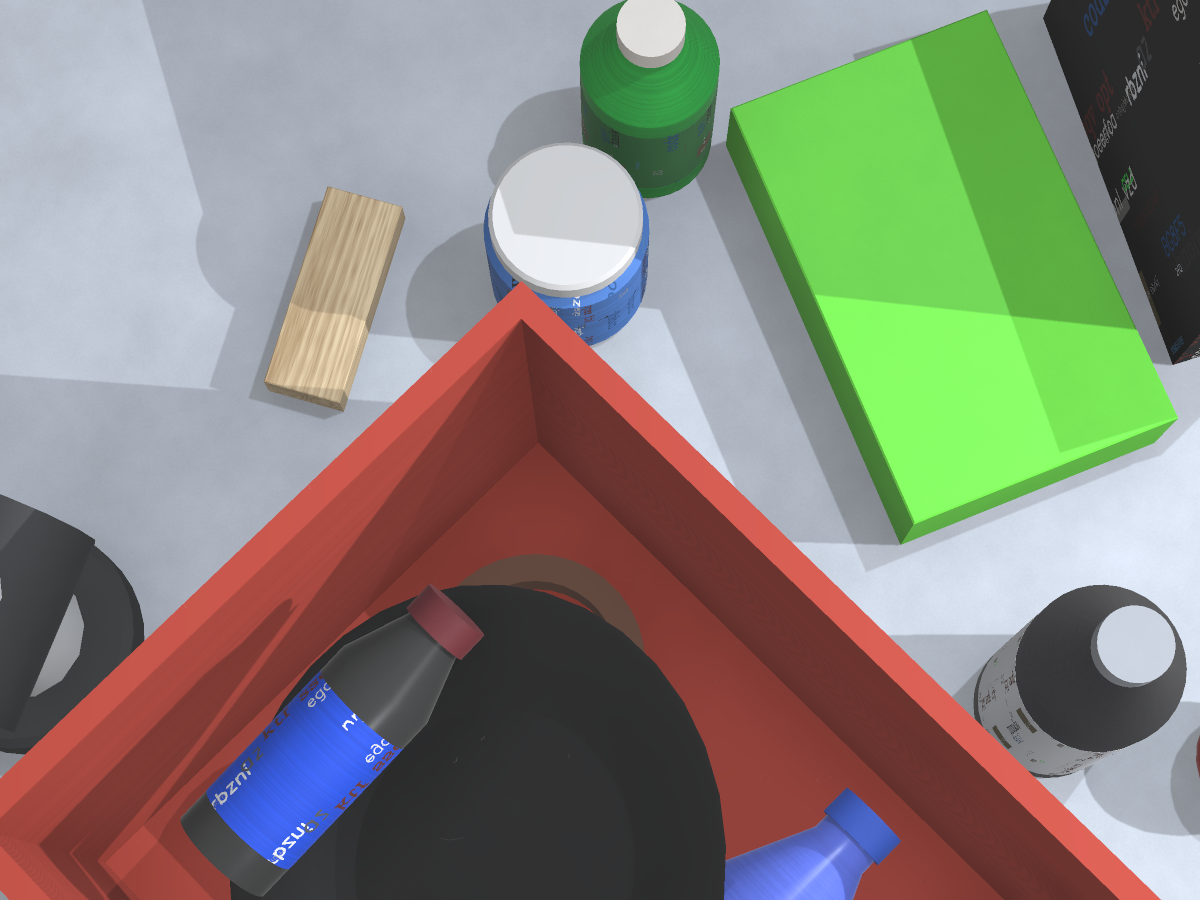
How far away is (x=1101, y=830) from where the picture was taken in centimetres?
112.3

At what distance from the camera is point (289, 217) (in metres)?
1.189

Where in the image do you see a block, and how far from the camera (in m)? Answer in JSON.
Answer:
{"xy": [335, 299], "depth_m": 1.160}

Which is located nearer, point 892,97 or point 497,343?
point 497,343

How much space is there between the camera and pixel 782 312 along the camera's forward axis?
1.178 meters

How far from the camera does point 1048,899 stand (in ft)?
3.347

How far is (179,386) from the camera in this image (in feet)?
3.843

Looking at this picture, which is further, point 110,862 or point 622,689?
point 110,862

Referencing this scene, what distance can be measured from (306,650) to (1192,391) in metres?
0.436

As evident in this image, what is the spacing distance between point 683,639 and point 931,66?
293 mm

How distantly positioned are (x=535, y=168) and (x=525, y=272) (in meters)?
0.049

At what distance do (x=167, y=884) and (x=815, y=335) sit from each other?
394 mm

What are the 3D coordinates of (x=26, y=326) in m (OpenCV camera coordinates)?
(-0.276, -0.059, 1.178)

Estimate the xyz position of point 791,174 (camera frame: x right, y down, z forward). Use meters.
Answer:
(0.089, -0.128, 1.137)

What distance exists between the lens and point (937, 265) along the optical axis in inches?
44.39

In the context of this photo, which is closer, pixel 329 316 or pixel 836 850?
pixel 836 850

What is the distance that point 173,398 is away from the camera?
1.170 metres

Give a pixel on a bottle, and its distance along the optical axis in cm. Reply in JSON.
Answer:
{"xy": [329, 744], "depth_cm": 94.7}

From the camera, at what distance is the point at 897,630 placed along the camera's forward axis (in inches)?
45.03
